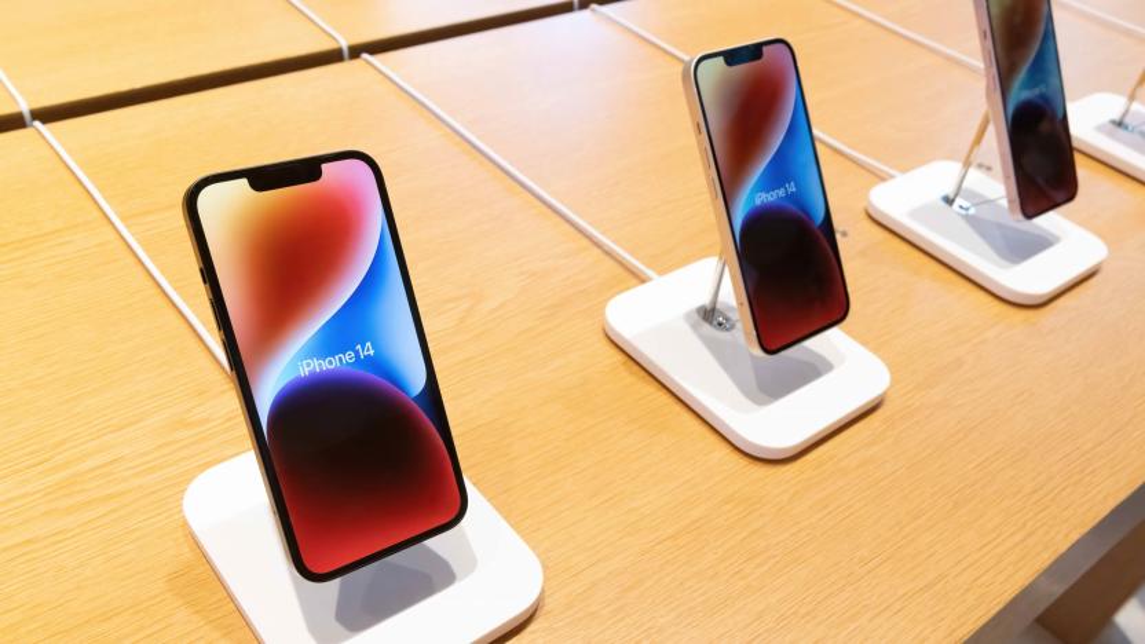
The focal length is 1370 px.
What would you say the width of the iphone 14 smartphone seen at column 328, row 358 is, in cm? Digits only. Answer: 6.5
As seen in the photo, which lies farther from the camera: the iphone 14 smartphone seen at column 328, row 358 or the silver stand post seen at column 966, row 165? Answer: silver stand post
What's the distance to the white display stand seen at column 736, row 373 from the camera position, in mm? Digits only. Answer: 583
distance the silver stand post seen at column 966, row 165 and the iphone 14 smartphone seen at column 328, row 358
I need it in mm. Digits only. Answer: 377
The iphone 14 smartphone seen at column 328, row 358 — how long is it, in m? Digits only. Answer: 0.137
